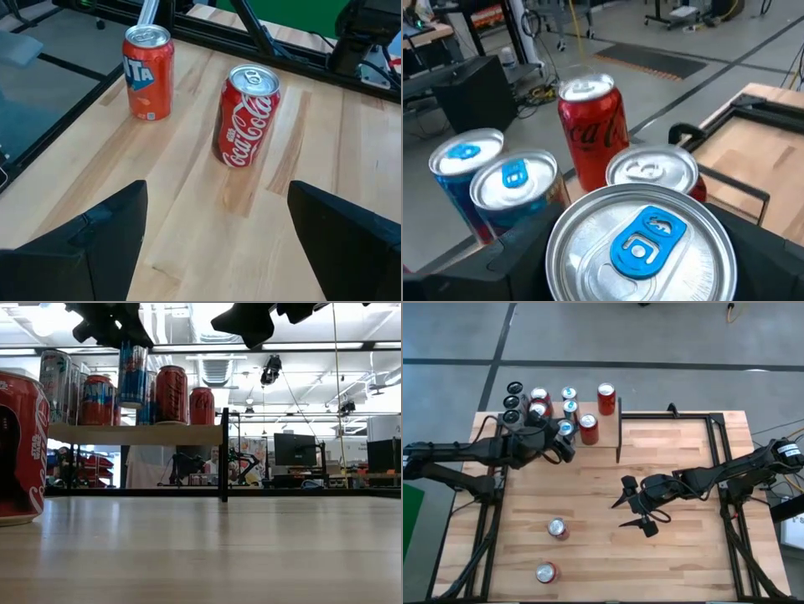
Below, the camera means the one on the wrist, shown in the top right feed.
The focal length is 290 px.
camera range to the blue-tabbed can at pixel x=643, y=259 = 77 millimeters
